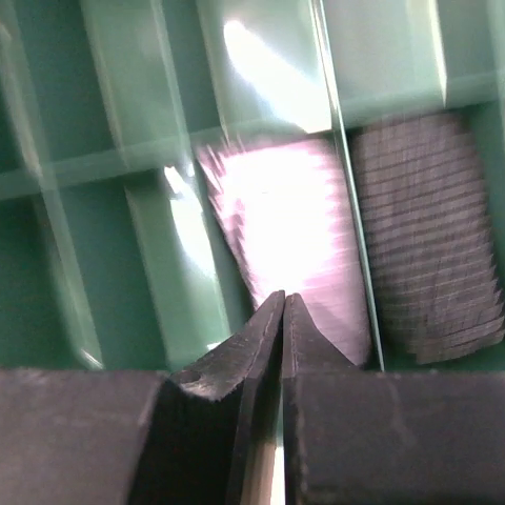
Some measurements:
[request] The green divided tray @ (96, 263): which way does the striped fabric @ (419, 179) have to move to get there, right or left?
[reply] Left
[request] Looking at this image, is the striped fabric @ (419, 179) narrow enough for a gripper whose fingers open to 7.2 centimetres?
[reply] Yes
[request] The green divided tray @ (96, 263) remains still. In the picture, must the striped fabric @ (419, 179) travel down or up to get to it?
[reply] Down
